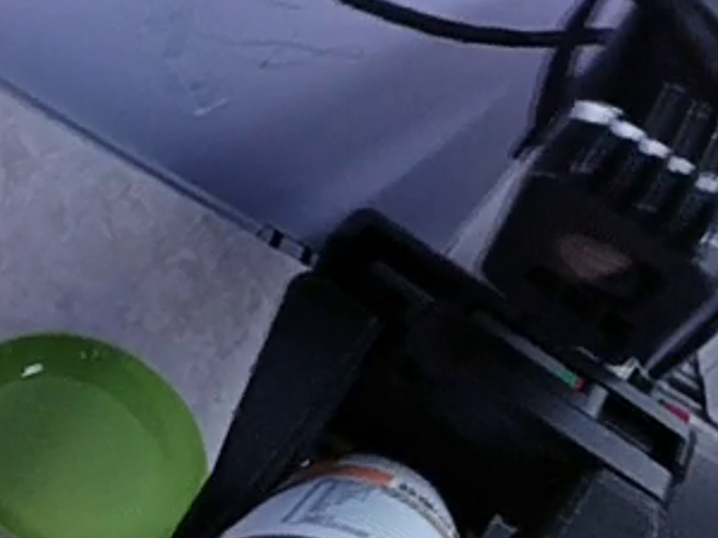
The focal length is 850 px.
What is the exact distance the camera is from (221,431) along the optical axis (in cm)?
52.3

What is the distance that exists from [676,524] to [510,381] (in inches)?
23.96

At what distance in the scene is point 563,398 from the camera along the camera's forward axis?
17.9 cm

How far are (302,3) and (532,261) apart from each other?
55.4 cm

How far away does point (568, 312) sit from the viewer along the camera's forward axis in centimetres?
14.8

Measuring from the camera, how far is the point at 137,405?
487mm

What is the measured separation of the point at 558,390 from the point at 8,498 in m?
0.329

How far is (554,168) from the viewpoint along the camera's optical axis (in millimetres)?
120

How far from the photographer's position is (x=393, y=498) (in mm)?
152

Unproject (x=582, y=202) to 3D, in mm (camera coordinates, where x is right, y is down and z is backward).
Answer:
(32, -9, -119)

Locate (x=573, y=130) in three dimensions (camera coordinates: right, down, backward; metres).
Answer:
(0.032, -0.020, -0.121)

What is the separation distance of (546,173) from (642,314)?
32mm

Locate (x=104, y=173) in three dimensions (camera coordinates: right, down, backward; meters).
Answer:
(-0.197, -0.072, -0.632)

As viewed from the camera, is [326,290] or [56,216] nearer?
[326,290]

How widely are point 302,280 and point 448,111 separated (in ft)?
1.729

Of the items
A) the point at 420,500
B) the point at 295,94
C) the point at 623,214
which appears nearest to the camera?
the point at 623,214

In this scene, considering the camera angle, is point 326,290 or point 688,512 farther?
point 688,512

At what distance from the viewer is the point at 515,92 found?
0.670 meters

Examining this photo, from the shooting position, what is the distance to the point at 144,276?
0.581m

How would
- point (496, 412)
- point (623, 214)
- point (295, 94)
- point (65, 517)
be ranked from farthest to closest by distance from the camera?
point (295, 94)
point (65, 517)
point (496, 412)
point (623, 214)

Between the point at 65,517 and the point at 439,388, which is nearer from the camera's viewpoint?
the point at 439,388

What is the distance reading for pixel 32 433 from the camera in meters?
0.437

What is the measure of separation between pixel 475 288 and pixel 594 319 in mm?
51
